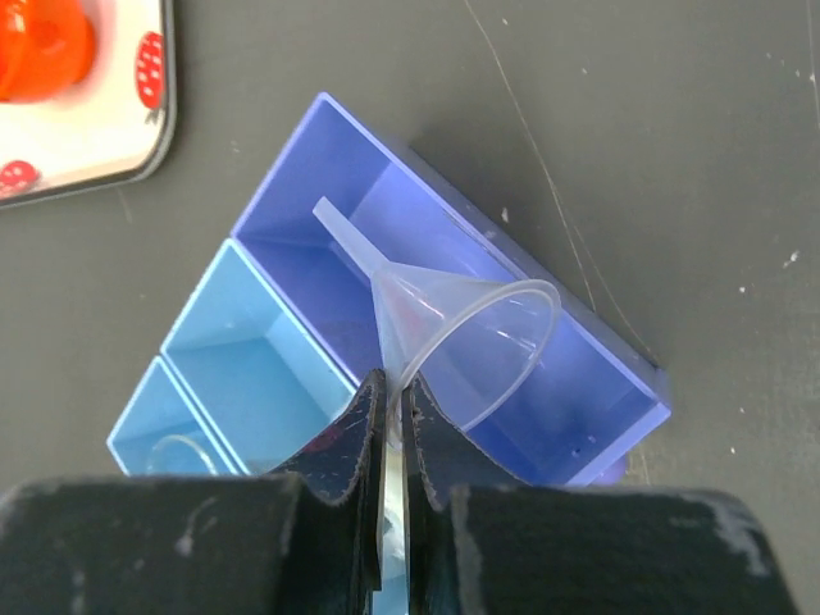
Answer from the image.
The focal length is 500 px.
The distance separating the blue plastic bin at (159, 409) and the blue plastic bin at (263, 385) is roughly 6.3 cm.
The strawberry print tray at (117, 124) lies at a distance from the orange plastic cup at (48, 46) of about 6.1 cm.
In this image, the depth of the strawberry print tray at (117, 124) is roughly 36.1 cm.
